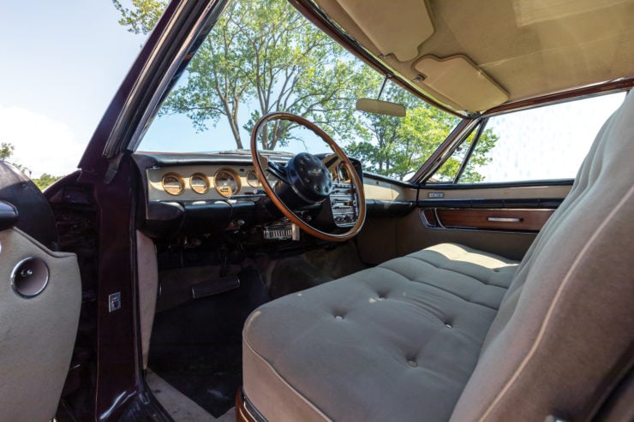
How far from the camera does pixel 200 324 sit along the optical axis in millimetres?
1689

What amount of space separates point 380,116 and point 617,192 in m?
2.07

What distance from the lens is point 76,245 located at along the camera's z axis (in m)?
1.08

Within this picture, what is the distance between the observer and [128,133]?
3.29ft

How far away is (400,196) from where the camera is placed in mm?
2428

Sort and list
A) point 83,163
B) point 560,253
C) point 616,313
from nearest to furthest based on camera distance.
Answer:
1. point 616,313
2. point 560,253
3. point 83,163

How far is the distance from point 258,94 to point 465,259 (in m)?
1.67

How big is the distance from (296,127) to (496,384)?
1441 mm

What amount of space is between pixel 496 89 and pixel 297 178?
1.56 m

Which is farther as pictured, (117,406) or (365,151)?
(365,151)

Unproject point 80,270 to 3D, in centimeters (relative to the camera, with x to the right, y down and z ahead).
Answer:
(-86, 22, 105)

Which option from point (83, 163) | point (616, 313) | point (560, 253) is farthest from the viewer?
point (83, 163)

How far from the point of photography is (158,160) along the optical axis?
4.01 ft

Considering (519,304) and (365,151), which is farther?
(365,151)

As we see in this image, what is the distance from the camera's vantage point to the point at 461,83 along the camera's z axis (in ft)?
5.98

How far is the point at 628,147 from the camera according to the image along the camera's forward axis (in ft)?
1.27

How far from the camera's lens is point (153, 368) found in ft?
4.57

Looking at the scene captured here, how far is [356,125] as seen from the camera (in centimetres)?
226

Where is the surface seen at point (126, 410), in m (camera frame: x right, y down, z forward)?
(-0.69, 0.73, 1.05)

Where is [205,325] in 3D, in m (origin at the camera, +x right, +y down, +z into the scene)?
(-0.66, 0.67, 1.70)

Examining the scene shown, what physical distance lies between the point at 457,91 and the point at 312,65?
0.99 meters

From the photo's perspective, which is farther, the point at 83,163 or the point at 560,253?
the point at 83,163

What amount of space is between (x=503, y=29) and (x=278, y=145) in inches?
50.5
